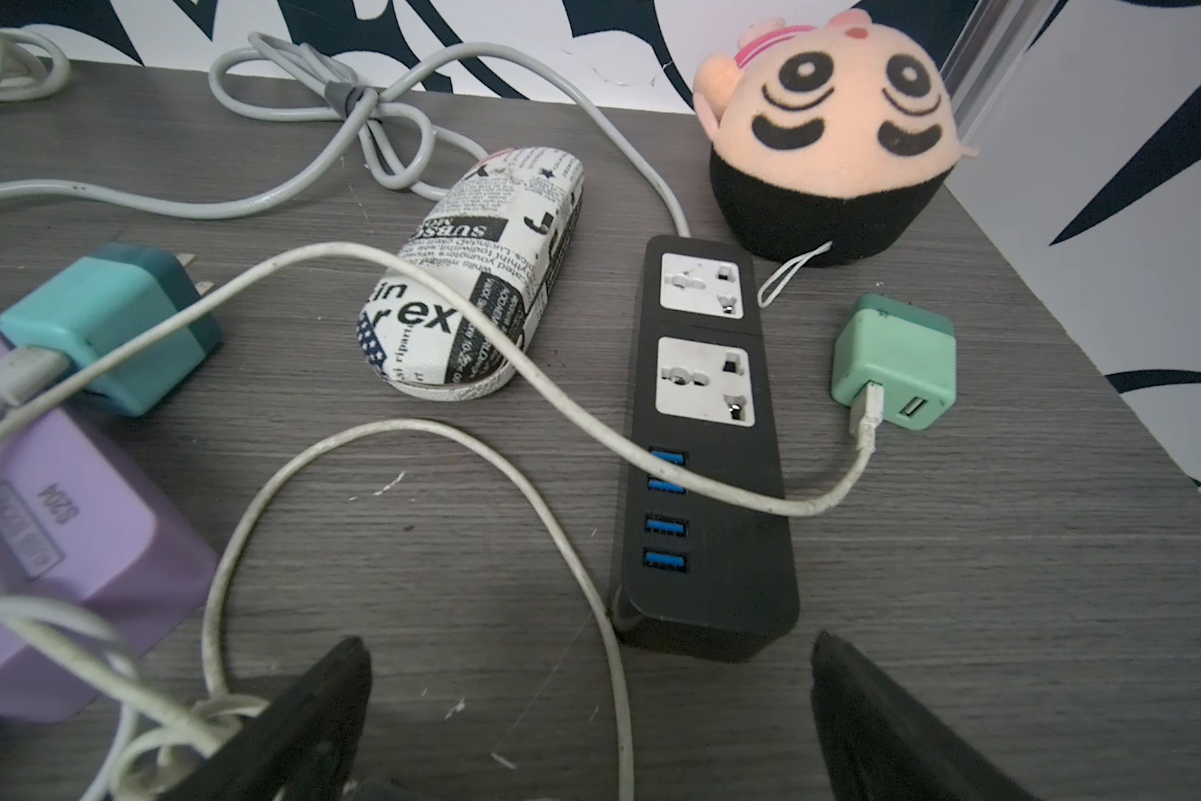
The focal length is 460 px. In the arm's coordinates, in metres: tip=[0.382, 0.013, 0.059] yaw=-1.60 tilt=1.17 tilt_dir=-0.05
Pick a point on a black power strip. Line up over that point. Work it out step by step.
Black power strip: pixel (703, 573)
Spot straight below the gripper: (594, 698)
Gap right in the image ≈ 0.028 m
Gap up in the image ≈ 0.024 m
Image right, in the arm's axes = (cos(yaw), sin(yaw)) = (cos(-1.60), sin(-1.60)) = (-0.029, -1.000)
Image up, in the arm's axes = (-sin(yaw), cos(yaw)) = (1.000, -0.029)
Move = gap right × image right + gap up × image up = 0.028 × (-0.029, -1.000) + 0.024 × (1.000, -0.029) = (0.023, -0.029) m
New position = tip + move = (0.382, 0.013) + (0.023, -0.029) = (0.405, -0.016) m
Distance to move = √(0.023² + (-0.029)²) = 0.037 m
Lined up before the move (within 0.02 m)? 0.037 ≥ 0.02, so no
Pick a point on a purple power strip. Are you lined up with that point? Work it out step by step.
Purple power strip: pixel (79, 533)
Spot straight below the gripper: (594, 698)
Gap right in the image ≈ -0.131 m
Gap up in the image ≈ 0.025 m
Image right, in the arm's axes = (cos(yaw), sin(yaw)) = (cos(-1.60), sin(-1.60)) = (-0.029, -1.000)
Image up, in the arm's axes = (-sin(yaw), cos(yaw)) = (1.000, -0.029)
Move = gap right × image right + gap up × image up = -0.131 × (-0.029, -1.000) + 0.025 × (1.000, -0.029) = (0.029, 0.130) m
New position = tip + move = (0.382, 0.013) + (0.029, 0.130) = (0.411, 0.143) m
Distance to move = √(0.029² + 0.130²) = 0.133 m
Lined up (within 0.02 m)? 0.133 ≥ 0.02, so no
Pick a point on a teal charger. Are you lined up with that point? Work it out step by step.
Teal charger: pixel (120, 290)
Spot straight below the gripper: (594, 698)
Gap right in the image ≈ -0.162 m
Gap up in the image ≈ 0.100 m
Image right, in the arm's axes = (cos(yaw), sin(yaw)) = (cos(-1.60), sin(-1.60)) = (-0.029, -1.000)
Image up, in the arm's axes = (-sin(yaw), cos(yaw)) = (1.000, -0.029)
Move = gap right × image right + gap up × image up = -0.162 × (-0.029, -1.000) + 0.100 × (1.000, -0.029) = (0.105, 0.159) m
New position = tip + move = (0.382, 0.013) + (0.105, 0.159) = (0.487, 0.172) m
Distance to move = √(0.105² + 0.159²) = 0.191 m
Lined up (within 0.02 m)? 0.191 ≥ 0.02, so no
